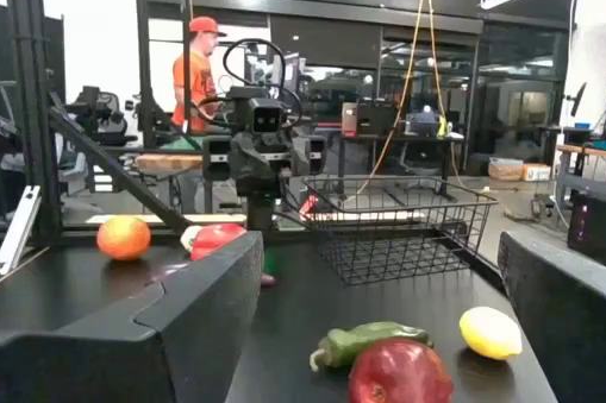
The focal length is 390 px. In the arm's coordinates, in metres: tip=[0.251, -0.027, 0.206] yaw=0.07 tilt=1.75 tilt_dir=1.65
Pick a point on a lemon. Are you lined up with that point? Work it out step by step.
Lemon: at (489, 327)
Spot straight below the gripper: below the image
Error right in the image ≈ 0.144 m
Error up in the image ≈ 0.275 m
Image right, in the arm's axes = (cos(yaw), sin(yaw)) = (cos(0.07), sin(0.07)) = (0.998, 0.070)
Image up, in the arm's axes = (-sin(yaw), cos(yaw)) = (-0.070, 0.998)
Move = error right · image right + error up · image up = 0.144 · (0.998, 0.070) + 0.275 · (-0.070, 0.998) = (0.124, 0.285) m
Target = tip + move = (0.251, -0.027) + (0.124, 0.285) = (0.375, 0.258) m
Length of the move = √(0.124² + 0.285²) = 0.311 m
Lined up (within 0.02 m)? 0.311 ≥ 0.02, so no
